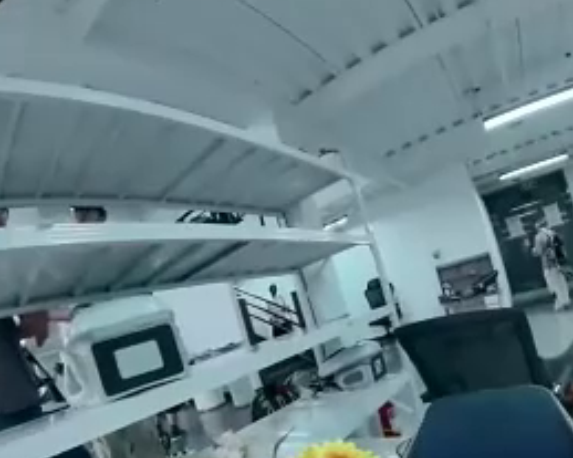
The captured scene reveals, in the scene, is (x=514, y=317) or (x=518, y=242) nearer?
(x=514, y=317)

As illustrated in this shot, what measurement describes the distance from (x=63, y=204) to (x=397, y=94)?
312.8 centimetres

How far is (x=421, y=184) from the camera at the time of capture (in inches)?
214.17

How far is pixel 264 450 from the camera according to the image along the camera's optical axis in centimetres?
103.0

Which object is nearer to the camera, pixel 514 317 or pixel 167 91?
pixel 514 317

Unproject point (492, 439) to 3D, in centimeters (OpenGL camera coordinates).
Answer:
(45.1, -41.2, -54.3)

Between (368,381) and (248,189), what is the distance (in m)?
1.259

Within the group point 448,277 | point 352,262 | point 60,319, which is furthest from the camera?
point 352,262

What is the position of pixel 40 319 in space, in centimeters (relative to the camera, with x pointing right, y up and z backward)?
(-95.1, -28.7, -108.3)

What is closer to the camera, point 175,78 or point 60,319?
point 60,319

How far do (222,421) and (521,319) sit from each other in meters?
3.519

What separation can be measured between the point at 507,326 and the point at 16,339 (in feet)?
5.469

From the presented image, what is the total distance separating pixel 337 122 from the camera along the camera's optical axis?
11.994 ft

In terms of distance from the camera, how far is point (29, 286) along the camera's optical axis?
35.24 inches

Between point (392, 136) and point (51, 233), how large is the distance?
4180mm

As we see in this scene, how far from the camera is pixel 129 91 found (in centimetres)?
204.1

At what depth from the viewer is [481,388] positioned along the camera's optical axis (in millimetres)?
978

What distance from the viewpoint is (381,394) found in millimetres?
1476

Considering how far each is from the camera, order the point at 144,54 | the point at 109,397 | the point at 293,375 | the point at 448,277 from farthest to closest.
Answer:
the point at 448,277 → the point at 293,375 → the point at 144,54 → the point at 109,397

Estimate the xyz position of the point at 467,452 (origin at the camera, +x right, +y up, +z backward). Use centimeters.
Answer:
(40.3, -44.9, -55.0)

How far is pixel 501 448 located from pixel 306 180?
67.73 inches

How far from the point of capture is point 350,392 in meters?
1.622

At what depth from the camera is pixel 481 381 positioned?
96.9 centimetres
